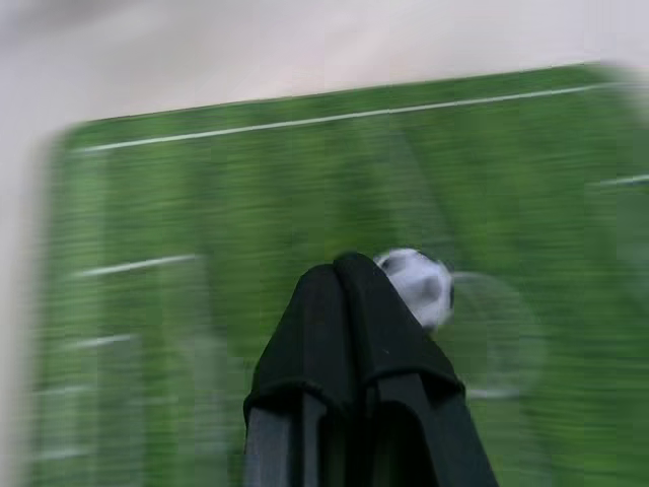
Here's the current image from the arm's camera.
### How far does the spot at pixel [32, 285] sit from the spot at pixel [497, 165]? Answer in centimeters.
16.2

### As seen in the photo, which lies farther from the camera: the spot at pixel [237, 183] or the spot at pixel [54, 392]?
spot at pixel [237, 183]

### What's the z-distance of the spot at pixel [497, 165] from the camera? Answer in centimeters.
14.7

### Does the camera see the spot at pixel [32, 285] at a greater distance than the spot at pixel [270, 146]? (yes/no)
No.

